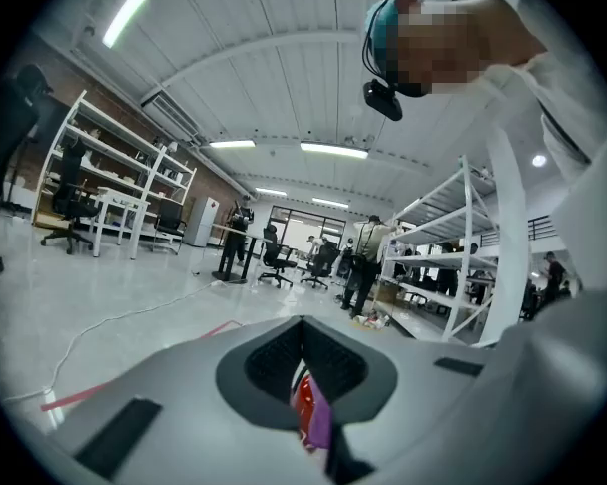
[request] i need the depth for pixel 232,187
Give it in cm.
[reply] It's 517.6 cm away.
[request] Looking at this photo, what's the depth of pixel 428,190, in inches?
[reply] Depth: 112.3 in.
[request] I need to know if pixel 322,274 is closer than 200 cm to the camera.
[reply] No
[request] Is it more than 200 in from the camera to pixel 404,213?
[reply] No
